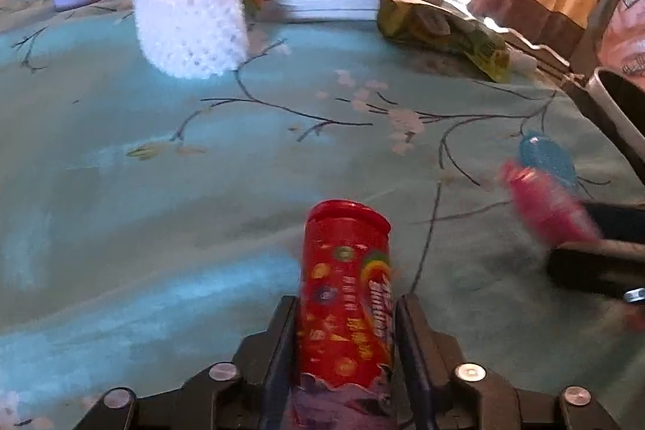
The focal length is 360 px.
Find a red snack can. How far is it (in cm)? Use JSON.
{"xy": [344, 427], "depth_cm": 8.1}
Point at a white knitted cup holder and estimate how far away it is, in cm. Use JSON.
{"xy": [187, 11], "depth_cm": 15.6}
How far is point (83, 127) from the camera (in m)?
0.153
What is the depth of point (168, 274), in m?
0.121
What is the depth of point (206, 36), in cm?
16.9
